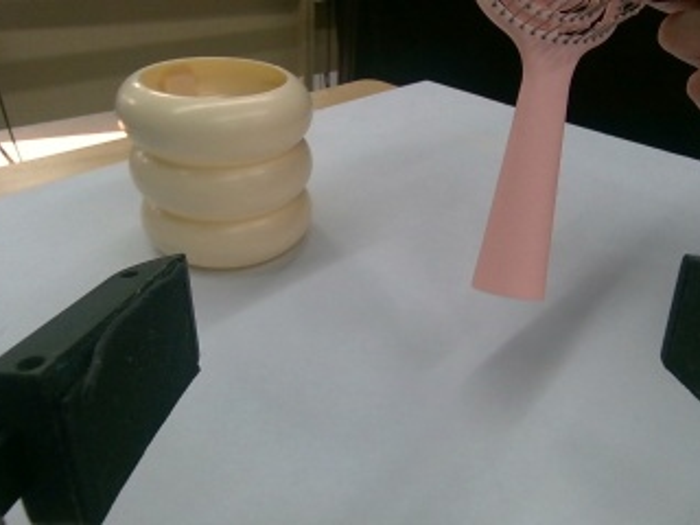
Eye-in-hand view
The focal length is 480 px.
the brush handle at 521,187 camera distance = 19.1 cm
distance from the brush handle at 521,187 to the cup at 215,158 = 14.8 cm
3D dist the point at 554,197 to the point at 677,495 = 12.9 cm
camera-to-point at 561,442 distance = 19.9 cm
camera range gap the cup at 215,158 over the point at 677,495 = 6.1 cm
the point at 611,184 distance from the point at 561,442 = 29.1 cm
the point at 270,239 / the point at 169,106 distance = 8.7 cm
